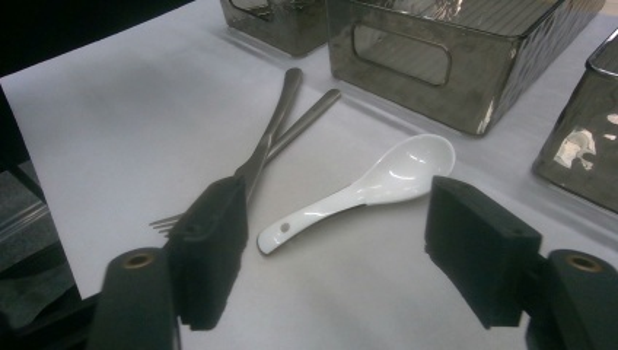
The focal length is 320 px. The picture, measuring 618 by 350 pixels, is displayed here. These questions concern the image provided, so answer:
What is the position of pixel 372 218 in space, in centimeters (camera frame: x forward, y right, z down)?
(20.0, 4.0, 2.7)

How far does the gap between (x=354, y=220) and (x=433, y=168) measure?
0.203 ft

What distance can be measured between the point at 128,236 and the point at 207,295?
0.177 m

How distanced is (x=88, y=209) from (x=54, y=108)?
174mm

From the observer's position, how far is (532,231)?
6.8 centimetres

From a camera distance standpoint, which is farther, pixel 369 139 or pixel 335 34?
pixel 335 34

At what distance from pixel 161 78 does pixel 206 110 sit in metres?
0.094

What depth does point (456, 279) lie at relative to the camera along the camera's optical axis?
85mm

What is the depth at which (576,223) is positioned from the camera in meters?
0.180

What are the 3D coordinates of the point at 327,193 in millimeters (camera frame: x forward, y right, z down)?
(217, 13, 12)

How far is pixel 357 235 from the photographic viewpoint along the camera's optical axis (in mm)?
193

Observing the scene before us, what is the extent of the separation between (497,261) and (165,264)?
7.1 centimetres

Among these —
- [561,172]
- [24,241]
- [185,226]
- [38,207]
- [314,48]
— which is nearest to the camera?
[185,226]

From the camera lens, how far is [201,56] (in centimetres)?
37.0

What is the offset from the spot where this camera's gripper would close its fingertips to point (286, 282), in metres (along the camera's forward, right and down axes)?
(0.068, -0.021, 0.054)

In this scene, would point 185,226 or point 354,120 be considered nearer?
point 185,226

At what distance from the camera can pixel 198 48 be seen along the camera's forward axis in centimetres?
38.3

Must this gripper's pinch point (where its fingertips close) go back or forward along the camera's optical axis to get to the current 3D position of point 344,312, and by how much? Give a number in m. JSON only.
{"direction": "forward", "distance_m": 0.053}

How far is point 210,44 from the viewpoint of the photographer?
0.387 meters

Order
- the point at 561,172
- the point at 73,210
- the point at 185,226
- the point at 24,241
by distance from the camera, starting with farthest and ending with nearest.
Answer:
the point at 24,241 → the point at 73,210 → the point at 561,172 → the point at 185,226

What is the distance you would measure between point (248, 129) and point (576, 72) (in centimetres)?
28.2

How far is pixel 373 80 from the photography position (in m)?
0.267

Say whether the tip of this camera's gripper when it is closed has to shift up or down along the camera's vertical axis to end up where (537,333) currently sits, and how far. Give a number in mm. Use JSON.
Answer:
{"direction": "down", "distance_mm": 26}

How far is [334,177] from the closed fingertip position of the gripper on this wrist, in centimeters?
11.4

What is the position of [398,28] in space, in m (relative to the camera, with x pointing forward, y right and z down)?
(0.218, 0.062, -0.101)

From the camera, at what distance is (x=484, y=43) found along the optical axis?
18.3 cm

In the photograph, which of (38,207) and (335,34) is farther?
(38,207)
